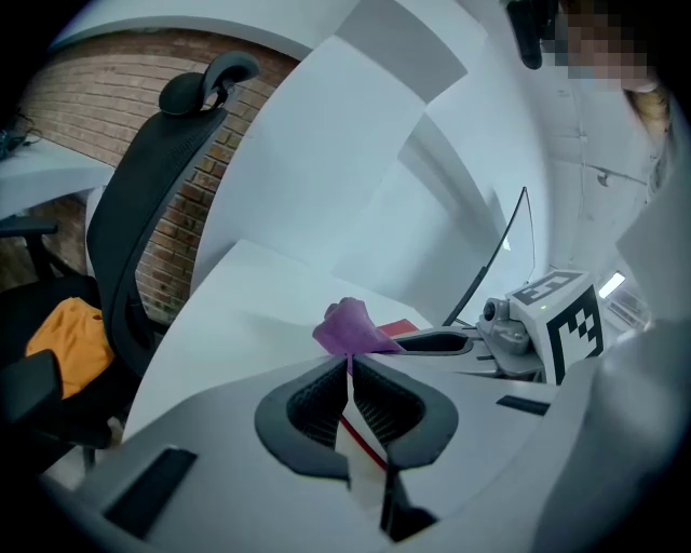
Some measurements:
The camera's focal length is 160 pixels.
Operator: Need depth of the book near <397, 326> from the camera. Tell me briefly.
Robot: About 303 millimeters.
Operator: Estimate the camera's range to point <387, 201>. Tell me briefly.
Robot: Roughly 687 millimeters.
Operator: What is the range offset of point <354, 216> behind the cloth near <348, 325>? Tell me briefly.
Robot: 349 millimeters behind.
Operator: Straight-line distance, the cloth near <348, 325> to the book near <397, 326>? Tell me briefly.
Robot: Best guess: 195 millimeters.
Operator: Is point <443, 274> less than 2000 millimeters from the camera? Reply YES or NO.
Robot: YES
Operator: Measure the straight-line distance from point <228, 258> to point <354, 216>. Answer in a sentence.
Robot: They're about 366 millimeters apart.
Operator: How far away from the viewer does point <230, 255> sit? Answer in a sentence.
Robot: The camera is 292 millimeters from point <230, 255>.
